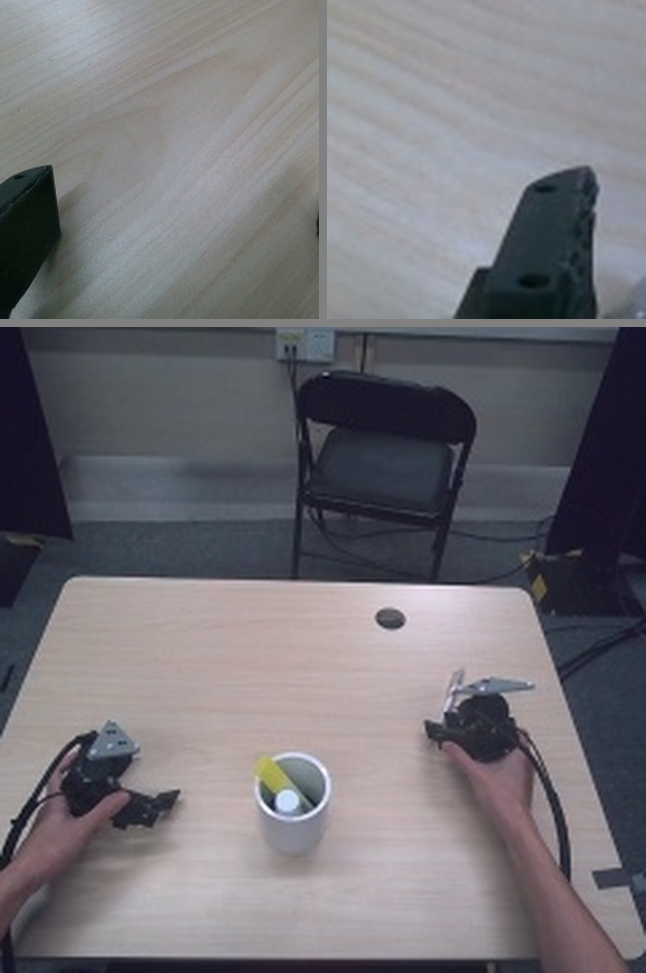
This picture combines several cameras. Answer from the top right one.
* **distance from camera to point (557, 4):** 14.9 cm.
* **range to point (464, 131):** 13.8 cm.
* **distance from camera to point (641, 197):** 12.2 cm.
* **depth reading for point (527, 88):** 14.0 cm.
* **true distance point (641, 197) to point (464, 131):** 3.6 cm.
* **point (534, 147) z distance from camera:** 13.2 cm.
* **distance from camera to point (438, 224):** 12.9 cm.
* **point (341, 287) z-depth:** 12.7 cm.
